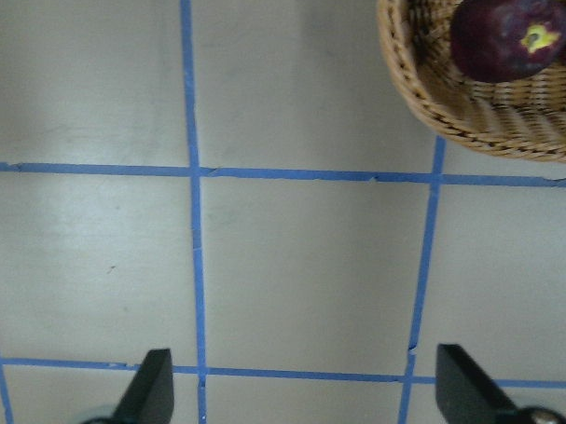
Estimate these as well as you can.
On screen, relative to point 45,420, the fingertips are higher.
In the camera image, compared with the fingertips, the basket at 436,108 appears higher.
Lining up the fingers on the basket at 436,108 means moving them 11 cm right and 11 cm up.
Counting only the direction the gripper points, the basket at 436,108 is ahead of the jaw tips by 18 cm.
